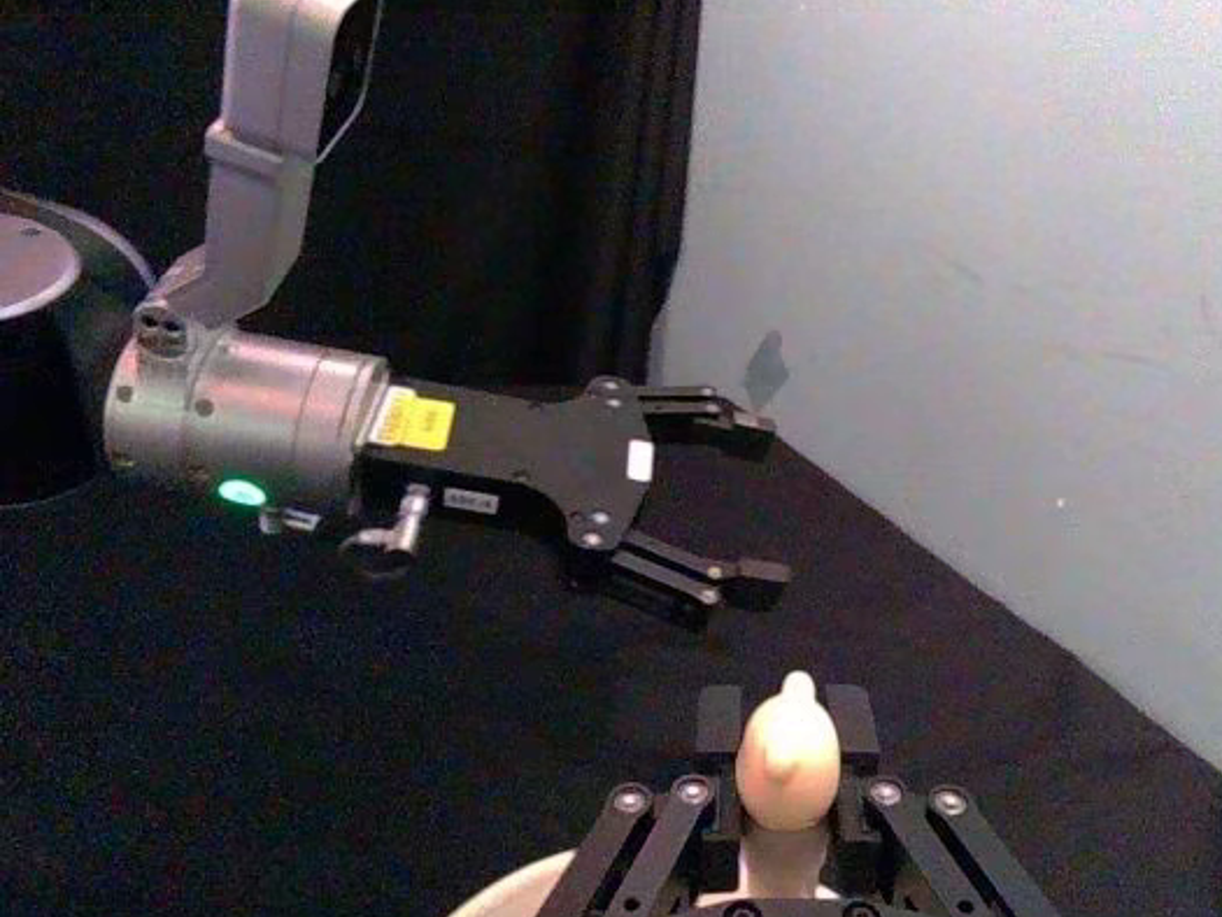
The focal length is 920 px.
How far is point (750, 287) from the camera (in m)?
0.82
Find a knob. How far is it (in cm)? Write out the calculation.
Position in the image: (790, 755)
Edge pixels: (739, 751), (839, 751)
Apparent size = 839 - 739 = 100 px
Physical size ~ 1.5 cm
Distance = focal length * physical size / apparent size = 920 * 1.5 / 100 = 13.8 cm
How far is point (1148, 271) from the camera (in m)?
0.47
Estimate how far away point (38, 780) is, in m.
0.32
